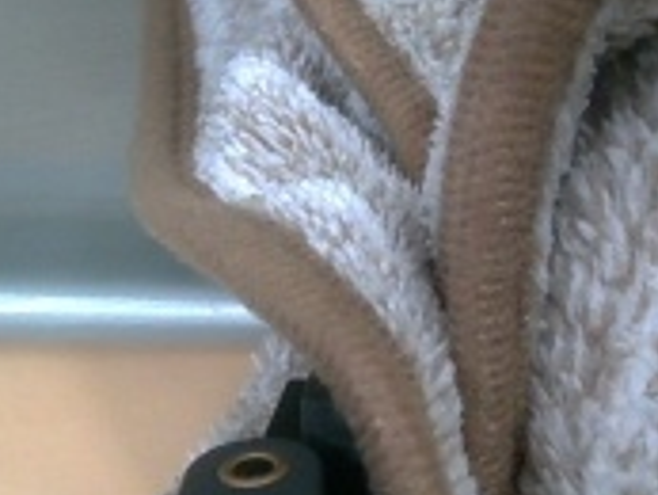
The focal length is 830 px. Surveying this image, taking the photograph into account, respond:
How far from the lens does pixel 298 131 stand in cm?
9.8

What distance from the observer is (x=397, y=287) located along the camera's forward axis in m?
0.078

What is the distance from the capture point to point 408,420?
0.234 ft

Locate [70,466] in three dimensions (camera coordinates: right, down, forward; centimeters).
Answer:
(-4.2, 3.7, 14.6)

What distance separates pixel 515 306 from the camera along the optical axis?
73 mm

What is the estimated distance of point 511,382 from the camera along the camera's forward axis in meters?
0.073

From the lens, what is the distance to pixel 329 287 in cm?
7.9

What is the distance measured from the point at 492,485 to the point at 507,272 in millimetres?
19

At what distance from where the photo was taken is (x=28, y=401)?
15.3 centimetres

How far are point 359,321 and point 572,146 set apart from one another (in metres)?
0.026

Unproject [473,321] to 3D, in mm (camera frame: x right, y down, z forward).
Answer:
(13, 7, 73)

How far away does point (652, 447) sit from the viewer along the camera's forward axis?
0.069 m

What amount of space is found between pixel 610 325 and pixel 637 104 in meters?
0.021

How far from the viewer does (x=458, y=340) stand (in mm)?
74

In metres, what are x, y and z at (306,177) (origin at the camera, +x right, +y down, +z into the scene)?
(-0.002, -0.008, 0.093)
